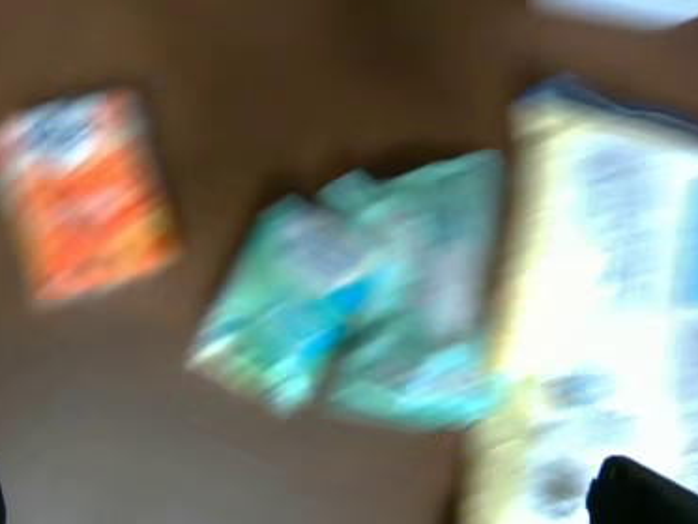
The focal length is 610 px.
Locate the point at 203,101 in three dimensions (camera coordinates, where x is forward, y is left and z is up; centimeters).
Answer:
(27.4, 6.7, 7.3)

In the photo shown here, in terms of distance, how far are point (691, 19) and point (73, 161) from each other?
31.8 centimetres

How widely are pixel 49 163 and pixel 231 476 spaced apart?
15.6 cm

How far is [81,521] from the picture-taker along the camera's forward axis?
253 mm

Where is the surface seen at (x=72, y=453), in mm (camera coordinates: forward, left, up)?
(253, 122, -84)

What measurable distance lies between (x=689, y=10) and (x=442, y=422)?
0.772 feet

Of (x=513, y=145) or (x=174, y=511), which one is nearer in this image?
(x=174, y=511)

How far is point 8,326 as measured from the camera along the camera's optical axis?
0.249 meters

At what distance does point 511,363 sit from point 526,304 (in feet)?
0.091

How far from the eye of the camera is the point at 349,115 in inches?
11.43

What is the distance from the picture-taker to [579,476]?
267mm

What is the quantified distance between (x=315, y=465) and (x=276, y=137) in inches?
6.02

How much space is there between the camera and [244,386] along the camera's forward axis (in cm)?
27.3

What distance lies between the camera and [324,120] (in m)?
0.287

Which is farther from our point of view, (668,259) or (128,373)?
(668,259)

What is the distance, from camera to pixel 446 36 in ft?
0.998

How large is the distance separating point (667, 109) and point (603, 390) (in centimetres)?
15.7

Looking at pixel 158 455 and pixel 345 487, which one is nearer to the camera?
pixel 158 455

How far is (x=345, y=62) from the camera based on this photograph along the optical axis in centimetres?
29.1

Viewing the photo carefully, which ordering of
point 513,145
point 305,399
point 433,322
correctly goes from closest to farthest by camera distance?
point 433,322 → point 305,399 → point 513,145

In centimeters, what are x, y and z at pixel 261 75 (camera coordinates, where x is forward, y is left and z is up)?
(28.1, 4.1, 8.6)

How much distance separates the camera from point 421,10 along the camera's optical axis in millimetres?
302

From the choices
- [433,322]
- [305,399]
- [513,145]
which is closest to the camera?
[433,322]
